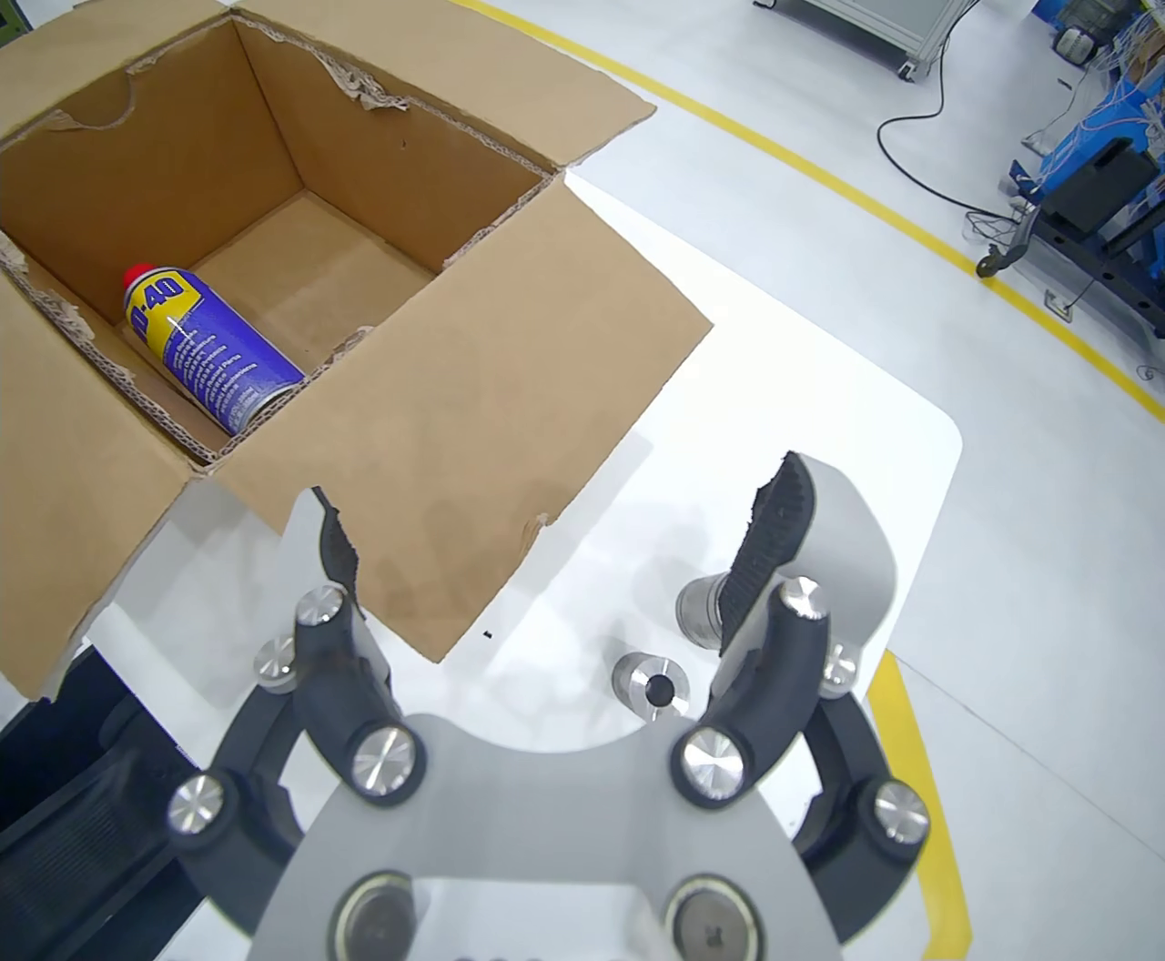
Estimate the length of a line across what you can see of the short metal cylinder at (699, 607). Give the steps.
True span ≈ 4.6 cm
Edges: (696, 643), (702, 577)
Span in the image = √((702 - 696)² + (643 - 577)²) = 66 px
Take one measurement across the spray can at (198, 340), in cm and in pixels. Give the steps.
True span ≈ 5.9 cm
Edges: (169, 370), (231, 309)
Span in the image = √((231 - 169)² + (370 - 309)²) = 87 px
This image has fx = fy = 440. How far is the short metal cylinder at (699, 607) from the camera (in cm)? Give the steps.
Depth = focal length · true span / span in the image = 440 · 4.6 / 66 = 30.7 cm
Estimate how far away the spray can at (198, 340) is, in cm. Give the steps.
Depth = focal length · true span / span in the image = 440 · 5.9 / 87 = 29.8 cm
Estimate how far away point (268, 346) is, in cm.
29.8
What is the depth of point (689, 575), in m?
0.332
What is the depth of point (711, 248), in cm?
133.9
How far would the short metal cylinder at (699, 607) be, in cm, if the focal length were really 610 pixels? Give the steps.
Depth = focal length · true span / span in the image = 610 · 4.6 / 66 = 42.5 cm
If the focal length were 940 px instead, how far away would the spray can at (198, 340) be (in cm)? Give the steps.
Depth = focal length · true span / span in the image = 940 · 5.9 / 87 = 63.7 cm
